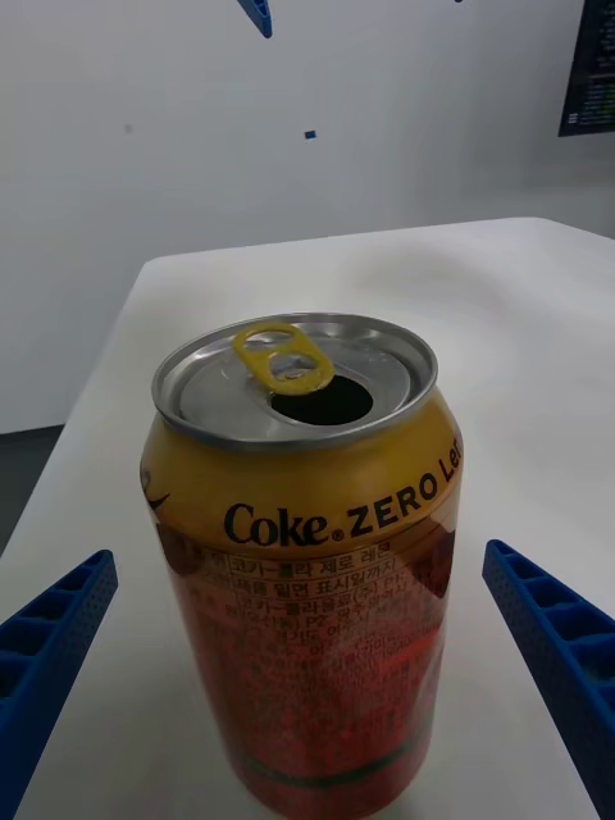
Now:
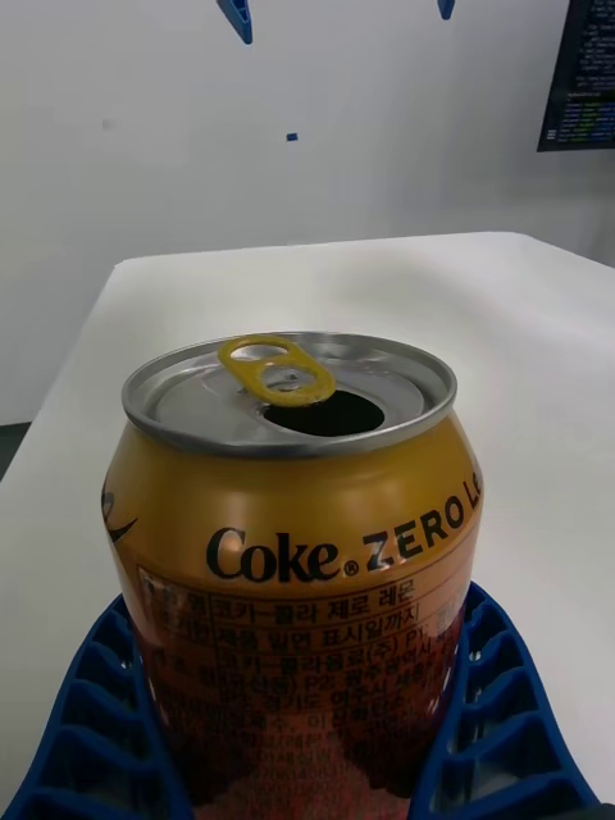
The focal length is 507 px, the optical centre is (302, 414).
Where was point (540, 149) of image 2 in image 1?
[561, 133]
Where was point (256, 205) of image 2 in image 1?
[277, 201]
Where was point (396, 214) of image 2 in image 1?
[416, 206]
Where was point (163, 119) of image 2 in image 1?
[184, 121]
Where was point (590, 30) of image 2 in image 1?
[610, 8]
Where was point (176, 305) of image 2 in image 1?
[201, 296]
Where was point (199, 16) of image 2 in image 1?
[217, 17]
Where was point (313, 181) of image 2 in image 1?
[332, 175]
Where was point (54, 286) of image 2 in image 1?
[83, 287]
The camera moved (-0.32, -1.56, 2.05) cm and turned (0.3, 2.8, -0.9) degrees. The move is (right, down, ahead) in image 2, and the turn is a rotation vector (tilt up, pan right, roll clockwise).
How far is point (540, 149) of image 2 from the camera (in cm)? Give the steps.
Match in image 1: (561, 133)
Lens distortion: small
Without the rotation = (561, 133) rotated by (-0.3, -2.8, 0.9) degrees = (534, 147)
Shift in x = 534 - 540 = -6 px, too small to triangulate
Depth ≈ 123.3 cm
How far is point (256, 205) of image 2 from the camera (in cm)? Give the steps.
Match in image 1: (277, 201)
Lens distortion: small
Without the rotation = (277, 201) rotated by (-0.3, -2.8, 0.9) degrees = (256, 203)
Shift in y = 203 - 205 = -2 px, too small to triangulate
Depth ≈ 150.3 cm
